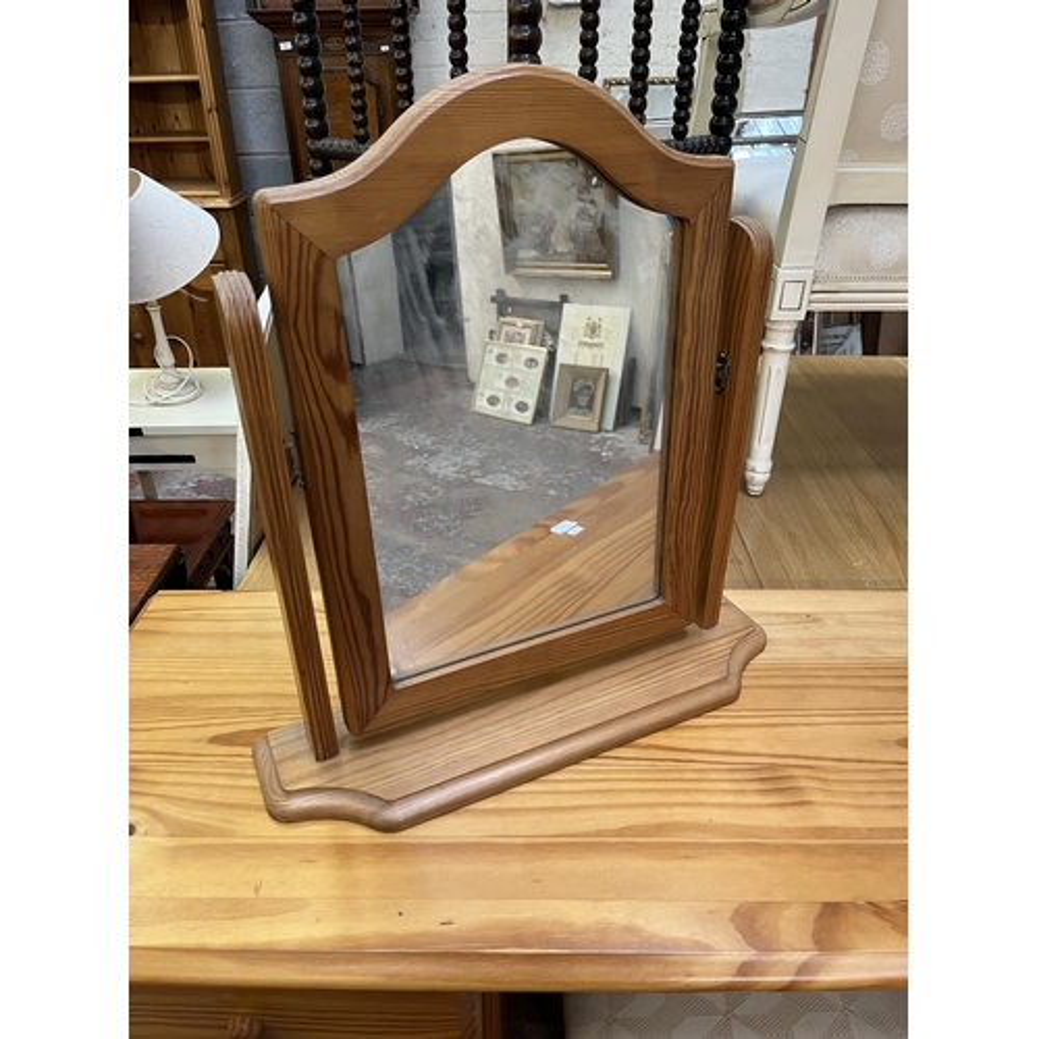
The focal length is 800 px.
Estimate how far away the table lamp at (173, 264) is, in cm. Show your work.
Endpoints: (173, 190), (173, 405)
Actual span ≈ 33.1 cm
Span in the image = 405 − 190 = 215 px
Distance from the camera = focal length × actual span / span in the image = 800 × 33.1 / 215 = 123.2 cm
